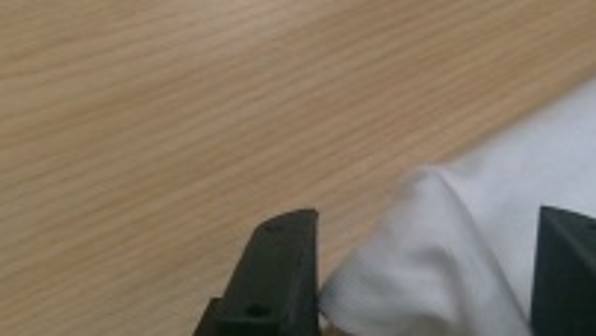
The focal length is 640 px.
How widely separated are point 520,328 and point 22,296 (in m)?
0.086

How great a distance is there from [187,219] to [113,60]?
46 millimetres

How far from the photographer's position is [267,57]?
15.3 centimetres

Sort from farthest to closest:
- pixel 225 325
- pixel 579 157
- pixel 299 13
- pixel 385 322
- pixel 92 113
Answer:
1. pixel 299 13
2. pixel 92 113
3. pixel 579 157
4. pixel 385 322
5. pixel 225 325

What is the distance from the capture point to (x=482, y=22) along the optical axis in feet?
0.533

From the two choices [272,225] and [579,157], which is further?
[579,157]

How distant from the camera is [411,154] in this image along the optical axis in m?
0.137

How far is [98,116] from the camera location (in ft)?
0.463

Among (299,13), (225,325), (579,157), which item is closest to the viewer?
(225,325)

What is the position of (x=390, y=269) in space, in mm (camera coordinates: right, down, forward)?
(14, 16, 96)

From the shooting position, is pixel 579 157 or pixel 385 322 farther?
pixel 579 157

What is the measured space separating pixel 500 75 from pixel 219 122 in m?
0.067

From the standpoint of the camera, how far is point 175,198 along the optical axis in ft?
0.425

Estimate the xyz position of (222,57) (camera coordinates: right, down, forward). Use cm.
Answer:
(-1.7, -2.5, 15.2)

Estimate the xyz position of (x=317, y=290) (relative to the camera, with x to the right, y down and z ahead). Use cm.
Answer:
(0.3, 1.8, 9.5)

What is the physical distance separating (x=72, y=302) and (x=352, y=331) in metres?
0.053

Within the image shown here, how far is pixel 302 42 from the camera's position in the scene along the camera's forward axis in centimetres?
15.6

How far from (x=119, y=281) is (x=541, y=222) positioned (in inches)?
2.94

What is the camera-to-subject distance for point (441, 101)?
146 mm

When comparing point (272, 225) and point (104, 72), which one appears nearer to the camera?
point (272, 225)

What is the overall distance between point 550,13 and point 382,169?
0.070m

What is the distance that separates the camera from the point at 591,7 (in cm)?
16.8

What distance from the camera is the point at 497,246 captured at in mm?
104
